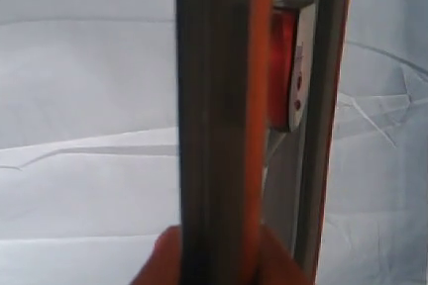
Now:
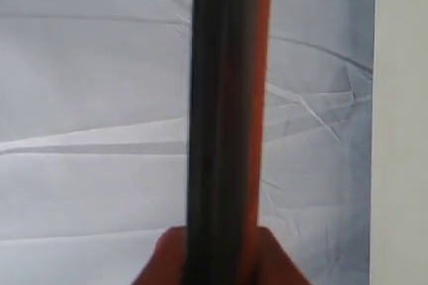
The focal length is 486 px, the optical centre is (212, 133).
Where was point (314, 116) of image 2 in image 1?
[367, 119]
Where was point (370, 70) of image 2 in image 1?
[427, 72]
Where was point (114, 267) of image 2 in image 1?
hidden
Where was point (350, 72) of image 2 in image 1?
[405, 74]
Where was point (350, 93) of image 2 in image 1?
[405, 96]
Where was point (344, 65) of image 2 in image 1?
[399, 67]
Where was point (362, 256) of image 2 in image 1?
[416, 266]
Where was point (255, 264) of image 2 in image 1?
on the gripper
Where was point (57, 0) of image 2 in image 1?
[111, 3]
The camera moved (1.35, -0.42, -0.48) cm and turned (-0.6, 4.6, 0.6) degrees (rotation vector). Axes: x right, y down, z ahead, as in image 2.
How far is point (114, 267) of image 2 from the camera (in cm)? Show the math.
Same point in image 1: hidden, so can't triangulate
Estimated depth ≈ 68.1 cm
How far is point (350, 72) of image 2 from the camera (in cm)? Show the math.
Same point in image 1: (405, 74)
Lens distortion: small
With the camera's turn undone = (405, 74) rotated by (0.6, -4.6, -0.6) degrees = (361, 69)
Disparity in x = 361 − 350 = 11 px
Pixels from centre = 361 − 212 = 149 px
Depth = (focal length × move right − pixels from centre × move ahead) / disparity = (486 × 1.35 − 149 × (-0.48)) / 11 = (656.1 − (-71.52)) / 11 = 727.62 / 11 = 66.1 cm
